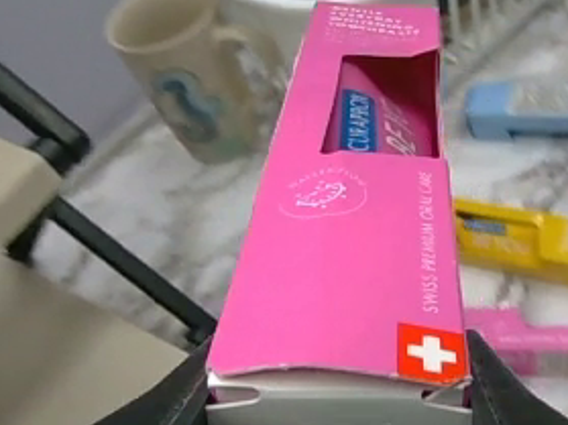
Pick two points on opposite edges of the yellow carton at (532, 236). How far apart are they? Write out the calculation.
Actual size ≈ 4.5 cm
Opposite edges: (525, 274), (537, 212)
Size in pixels = √((537 - 525)² + (274 - 212)²) = 63 px
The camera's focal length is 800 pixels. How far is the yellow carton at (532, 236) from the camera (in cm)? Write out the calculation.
Depth = focal length · actual size / size in pixels = 800 · 4.5 / 63 = 57.1 cm
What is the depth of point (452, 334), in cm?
11.3
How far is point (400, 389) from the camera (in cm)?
10.8
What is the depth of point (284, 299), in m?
0.116
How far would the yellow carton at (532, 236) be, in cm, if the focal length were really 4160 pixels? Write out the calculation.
Depth = focal length · actual size / size in pixels = 4160 · 4.5 / 63 = 297.1 cm
